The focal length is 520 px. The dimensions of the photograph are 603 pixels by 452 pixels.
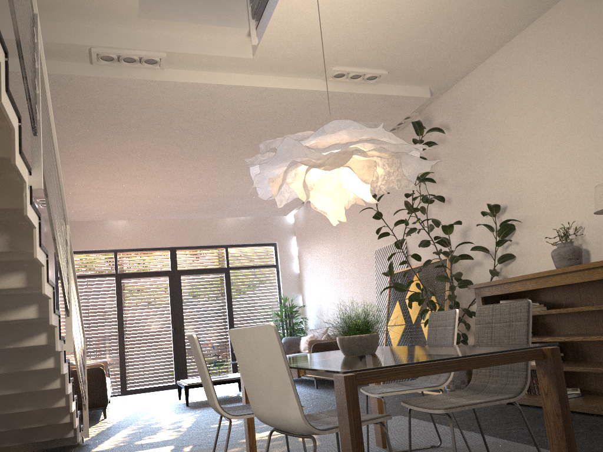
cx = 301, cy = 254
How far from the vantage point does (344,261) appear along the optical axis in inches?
367

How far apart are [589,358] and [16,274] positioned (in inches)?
176

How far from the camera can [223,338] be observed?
36.3 feet

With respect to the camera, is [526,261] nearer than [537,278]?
No

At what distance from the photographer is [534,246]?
5.07 m

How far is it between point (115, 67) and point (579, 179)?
436 cm

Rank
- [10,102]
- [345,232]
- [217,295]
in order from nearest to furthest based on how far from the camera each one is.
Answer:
[10,102] → [345,232] → [217,295]

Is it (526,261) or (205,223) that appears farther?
(205,223)

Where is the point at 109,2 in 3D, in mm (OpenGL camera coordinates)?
(-1599, 2108, -4349)

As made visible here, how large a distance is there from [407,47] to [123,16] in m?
2.68

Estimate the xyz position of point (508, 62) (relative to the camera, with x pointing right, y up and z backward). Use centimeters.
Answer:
(210, 195, -528)

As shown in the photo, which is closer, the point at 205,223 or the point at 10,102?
the point at 10,102

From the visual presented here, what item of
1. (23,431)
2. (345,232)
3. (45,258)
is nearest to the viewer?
(45,258)

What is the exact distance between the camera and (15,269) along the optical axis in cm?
315

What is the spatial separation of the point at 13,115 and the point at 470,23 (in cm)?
409

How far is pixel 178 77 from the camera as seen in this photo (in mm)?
5138

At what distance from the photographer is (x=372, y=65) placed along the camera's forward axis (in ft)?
17.9

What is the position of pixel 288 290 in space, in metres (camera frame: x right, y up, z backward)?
(-0.29, -0.79, -11.55)

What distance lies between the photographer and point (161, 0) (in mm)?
4691

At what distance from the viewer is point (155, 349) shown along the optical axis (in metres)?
10.6

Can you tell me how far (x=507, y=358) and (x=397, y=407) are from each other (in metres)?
3.45

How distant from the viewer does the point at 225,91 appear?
214 inches

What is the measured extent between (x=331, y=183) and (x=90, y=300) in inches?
347
